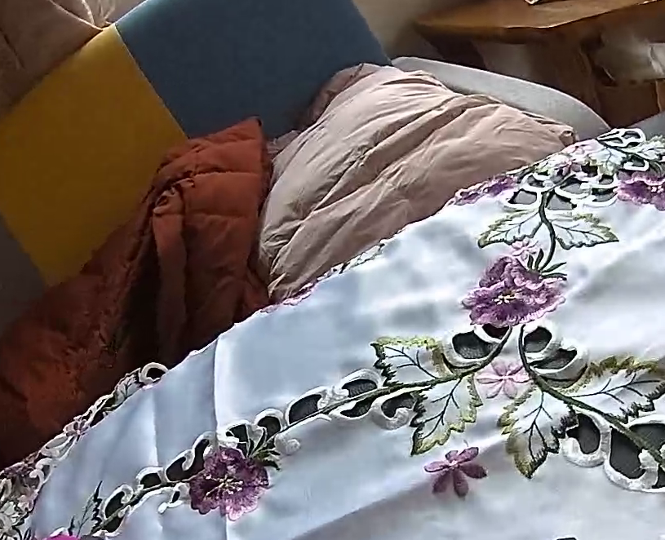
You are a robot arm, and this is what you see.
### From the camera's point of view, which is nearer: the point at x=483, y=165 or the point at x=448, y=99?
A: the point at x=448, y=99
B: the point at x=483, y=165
B

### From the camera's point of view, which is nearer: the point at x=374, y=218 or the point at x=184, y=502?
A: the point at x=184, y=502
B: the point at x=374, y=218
A

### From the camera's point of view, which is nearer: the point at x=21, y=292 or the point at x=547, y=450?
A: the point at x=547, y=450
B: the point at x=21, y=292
A

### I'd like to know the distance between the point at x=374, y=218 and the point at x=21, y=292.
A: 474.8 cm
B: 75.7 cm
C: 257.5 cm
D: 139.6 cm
B

